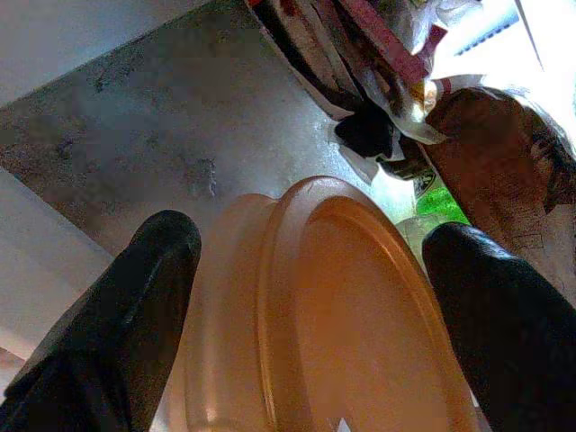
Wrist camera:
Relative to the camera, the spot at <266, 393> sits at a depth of 8 cm.
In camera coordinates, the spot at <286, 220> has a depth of 11 cm.
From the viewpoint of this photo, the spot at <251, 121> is 19 cm away.
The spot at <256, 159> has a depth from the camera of 19 cm.
